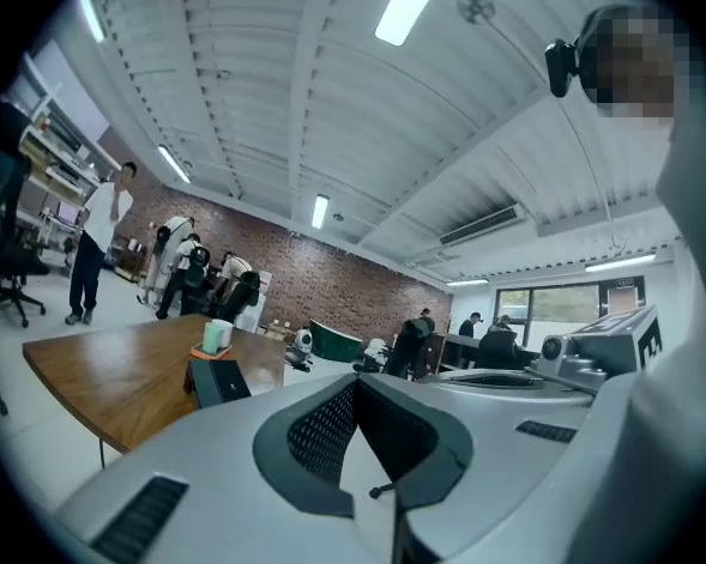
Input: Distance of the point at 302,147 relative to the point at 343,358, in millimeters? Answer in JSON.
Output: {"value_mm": 3557}
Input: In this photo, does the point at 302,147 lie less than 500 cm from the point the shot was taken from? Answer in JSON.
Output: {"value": true}
